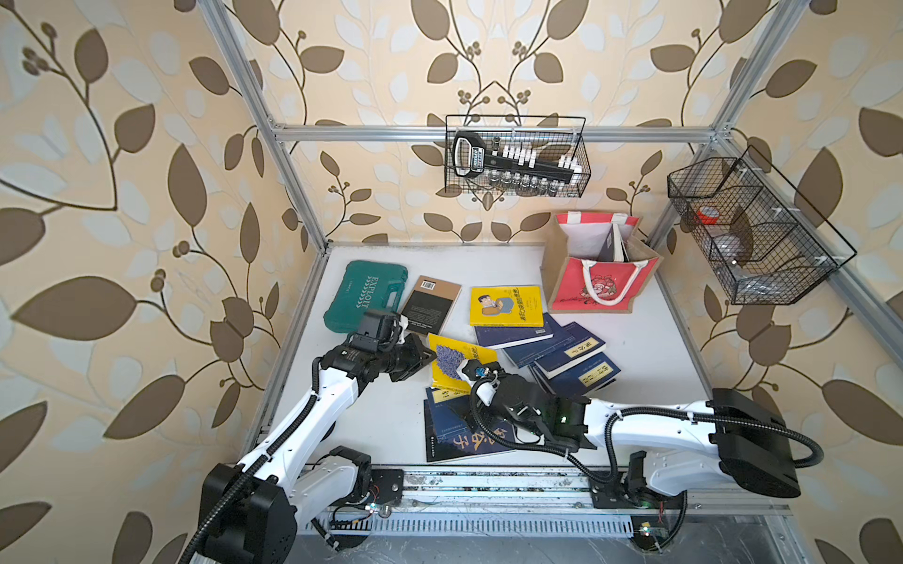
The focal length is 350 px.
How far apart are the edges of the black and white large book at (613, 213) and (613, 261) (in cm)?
15.6
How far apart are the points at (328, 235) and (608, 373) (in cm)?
100.9
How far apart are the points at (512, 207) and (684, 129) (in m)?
0.507
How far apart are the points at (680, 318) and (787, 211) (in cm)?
46.1
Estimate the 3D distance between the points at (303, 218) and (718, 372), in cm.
132.1
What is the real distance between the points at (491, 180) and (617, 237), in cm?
38.0
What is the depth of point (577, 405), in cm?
58.2
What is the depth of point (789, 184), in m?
0.701
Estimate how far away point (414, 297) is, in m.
1.065
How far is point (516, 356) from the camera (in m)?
0.916
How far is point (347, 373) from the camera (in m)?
0.549
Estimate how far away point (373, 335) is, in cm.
62.6
